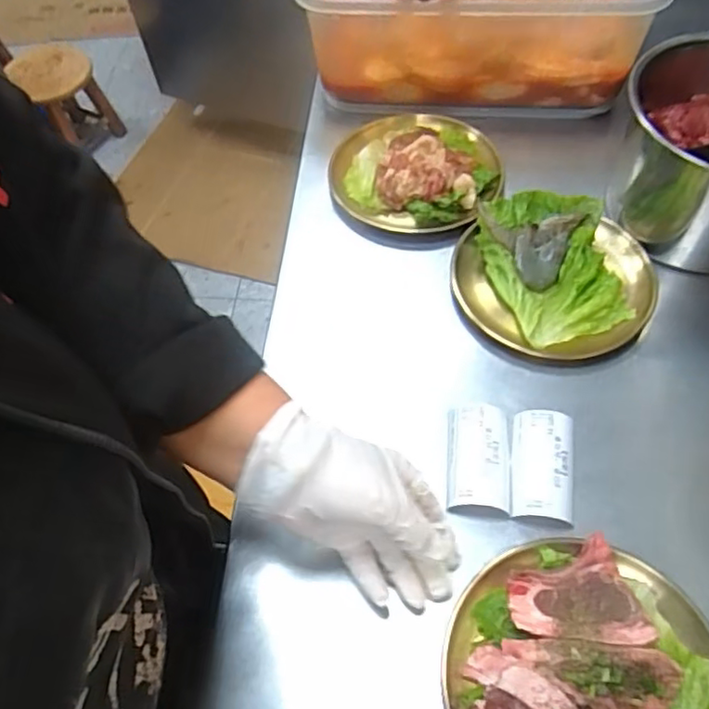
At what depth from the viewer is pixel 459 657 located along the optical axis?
1.272 feet

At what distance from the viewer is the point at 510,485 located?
435mm

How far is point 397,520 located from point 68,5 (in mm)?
2567

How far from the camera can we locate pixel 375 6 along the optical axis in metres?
0.568

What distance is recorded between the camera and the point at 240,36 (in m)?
1.519

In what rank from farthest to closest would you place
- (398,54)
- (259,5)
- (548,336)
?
1. (259,5)
2. (398,54)
3. (548,336)

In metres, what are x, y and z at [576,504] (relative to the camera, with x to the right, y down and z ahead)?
(0.152, 0.103, 0.433)

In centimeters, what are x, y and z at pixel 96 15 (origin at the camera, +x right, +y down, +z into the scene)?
(-92.4, -121.3, 225.8)

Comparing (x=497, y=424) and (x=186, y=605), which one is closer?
(x=497, y=424)

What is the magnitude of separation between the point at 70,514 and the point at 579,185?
0.546 meters

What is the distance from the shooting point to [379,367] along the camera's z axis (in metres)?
0.656

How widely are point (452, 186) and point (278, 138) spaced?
1.322 metres

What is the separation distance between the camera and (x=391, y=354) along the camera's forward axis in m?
0.646

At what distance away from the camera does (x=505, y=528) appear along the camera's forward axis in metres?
0.435

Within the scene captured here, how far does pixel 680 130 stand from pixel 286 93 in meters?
1.257

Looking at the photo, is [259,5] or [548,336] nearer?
[548,336]

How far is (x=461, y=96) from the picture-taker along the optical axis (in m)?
0.650

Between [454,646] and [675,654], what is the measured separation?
128 millimetres

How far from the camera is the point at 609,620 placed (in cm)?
38.0

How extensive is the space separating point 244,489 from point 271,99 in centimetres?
150.9

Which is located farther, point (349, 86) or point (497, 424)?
point (349, 86)

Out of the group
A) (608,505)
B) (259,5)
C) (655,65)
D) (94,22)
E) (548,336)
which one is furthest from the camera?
(94,22)

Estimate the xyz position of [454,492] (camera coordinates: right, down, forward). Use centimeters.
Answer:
(6.9, 9.5, 43.4)
